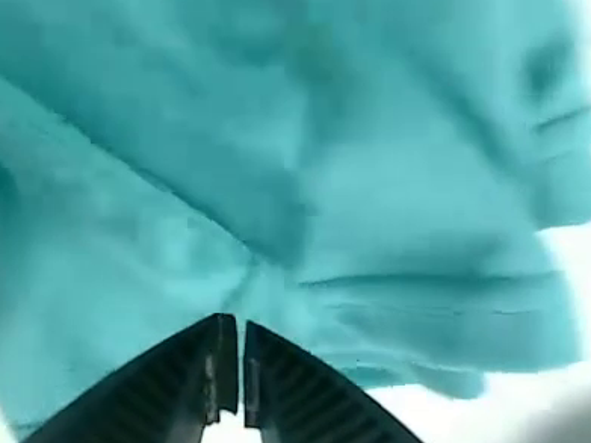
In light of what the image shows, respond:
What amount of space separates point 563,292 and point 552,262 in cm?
1.0

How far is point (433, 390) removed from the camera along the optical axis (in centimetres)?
20.2

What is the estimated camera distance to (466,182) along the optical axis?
178mm

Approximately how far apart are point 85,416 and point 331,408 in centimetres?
3.7

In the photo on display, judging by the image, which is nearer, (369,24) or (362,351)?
(369,24)

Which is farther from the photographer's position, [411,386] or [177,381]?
[411,386]

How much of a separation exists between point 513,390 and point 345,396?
0.116 m

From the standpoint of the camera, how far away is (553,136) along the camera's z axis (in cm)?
17.6

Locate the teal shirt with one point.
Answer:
[232, 105]

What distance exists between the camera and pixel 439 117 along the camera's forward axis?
0.561ft

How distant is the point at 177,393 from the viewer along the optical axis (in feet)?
0.352

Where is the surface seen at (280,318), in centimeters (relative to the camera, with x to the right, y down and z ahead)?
(-0.4, 2.6, 18.2)

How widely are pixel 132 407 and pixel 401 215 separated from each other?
0.097 meters

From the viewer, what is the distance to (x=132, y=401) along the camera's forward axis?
104mm

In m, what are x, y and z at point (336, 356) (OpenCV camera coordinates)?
(0.011, 0.038, 0.189)

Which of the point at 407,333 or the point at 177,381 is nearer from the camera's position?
the point at 177,381

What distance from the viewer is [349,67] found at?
0.163m

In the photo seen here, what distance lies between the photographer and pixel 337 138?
6.66 inches
